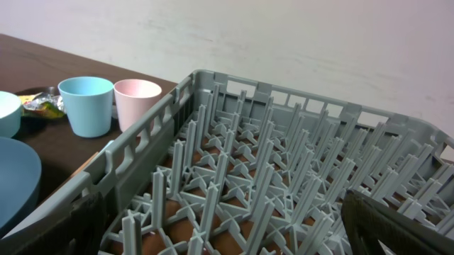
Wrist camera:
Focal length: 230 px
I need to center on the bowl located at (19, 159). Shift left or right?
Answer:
left
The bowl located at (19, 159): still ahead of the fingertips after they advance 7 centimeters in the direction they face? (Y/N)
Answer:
Y
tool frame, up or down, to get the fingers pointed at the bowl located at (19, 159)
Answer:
down
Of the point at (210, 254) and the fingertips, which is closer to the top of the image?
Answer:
the fingertips
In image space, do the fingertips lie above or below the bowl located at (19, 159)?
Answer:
below
